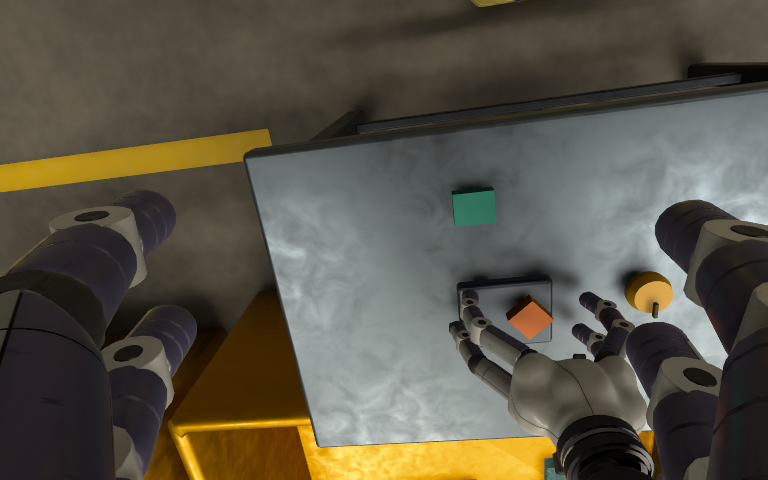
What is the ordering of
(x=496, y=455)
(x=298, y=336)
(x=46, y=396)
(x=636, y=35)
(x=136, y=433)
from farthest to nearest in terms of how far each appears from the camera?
1. (x=496, y=455)
2. (x=636, y=35)
3. (x=298, y=336)
4. (x=136, y=433)
5. (x=46, y=396)

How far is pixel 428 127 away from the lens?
0.639 metres

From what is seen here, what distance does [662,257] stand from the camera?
2.207ft

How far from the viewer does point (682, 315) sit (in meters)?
0.708

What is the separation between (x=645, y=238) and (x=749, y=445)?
688 millimetres

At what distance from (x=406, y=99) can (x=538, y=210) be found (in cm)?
90.6

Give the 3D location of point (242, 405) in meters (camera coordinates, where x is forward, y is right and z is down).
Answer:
(1.132, -0.368, 0.431)

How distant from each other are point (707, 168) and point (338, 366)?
65.9 centimetres

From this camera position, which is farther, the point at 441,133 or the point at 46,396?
the point at 441,133

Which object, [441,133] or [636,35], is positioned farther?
[636,35]

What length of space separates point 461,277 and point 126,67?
4.605ft

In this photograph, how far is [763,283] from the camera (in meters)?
0.107

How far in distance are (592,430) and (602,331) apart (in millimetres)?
335

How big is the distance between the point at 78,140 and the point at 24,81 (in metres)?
0.244

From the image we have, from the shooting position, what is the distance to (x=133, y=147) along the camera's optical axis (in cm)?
156.2

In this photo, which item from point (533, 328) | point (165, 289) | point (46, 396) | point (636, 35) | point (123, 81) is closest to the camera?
point (46, 396)

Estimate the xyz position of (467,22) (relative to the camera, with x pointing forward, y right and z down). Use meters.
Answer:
(1.347, 0.259, -0.673)

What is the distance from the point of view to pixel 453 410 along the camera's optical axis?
813mm

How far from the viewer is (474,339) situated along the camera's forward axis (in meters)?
0.597

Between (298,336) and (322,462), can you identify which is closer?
(298,336)

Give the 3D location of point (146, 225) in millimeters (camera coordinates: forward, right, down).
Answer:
(171, -93, -6)

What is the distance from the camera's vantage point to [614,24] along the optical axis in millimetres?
1323

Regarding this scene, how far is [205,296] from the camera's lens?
178.6 centimetres
